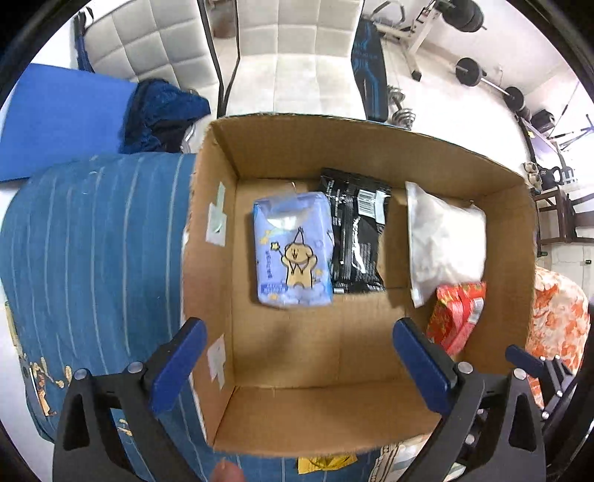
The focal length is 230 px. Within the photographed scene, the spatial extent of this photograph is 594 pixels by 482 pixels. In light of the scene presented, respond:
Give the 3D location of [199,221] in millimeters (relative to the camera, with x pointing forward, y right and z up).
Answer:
(144, -67, 21)

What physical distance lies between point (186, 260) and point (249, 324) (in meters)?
0.12

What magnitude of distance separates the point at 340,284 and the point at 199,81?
738 millimetres

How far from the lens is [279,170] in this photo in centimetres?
21.6

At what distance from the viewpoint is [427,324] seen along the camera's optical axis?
0.24 metres

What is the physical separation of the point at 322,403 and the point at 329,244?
0.16 meters

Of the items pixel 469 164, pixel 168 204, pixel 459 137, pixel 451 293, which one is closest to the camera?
pixel 469 164

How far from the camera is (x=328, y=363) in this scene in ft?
0.77

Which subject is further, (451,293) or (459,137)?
(459,137)

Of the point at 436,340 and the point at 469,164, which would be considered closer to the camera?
the point at 469,164

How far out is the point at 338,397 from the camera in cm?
20.7

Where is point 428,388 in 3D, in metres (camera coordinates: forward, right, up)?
(0.066, 0.050, -0.053)

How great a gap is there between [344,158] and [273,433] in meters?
0.25

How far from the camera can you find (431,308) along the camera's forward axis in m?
0.25

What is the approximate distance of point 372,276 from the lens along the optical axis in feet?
0.71

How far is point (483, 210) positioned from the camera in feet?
0.75

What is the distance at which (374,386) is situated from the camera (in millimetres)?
223
